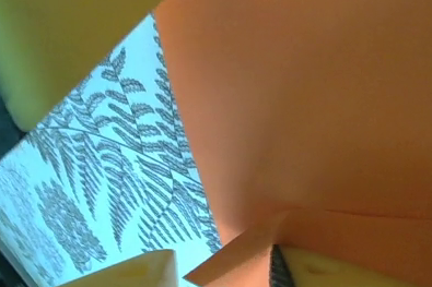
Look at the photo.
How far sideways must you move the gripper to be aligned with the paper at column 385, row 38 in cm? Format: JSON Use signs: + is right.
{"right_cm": 2.1}
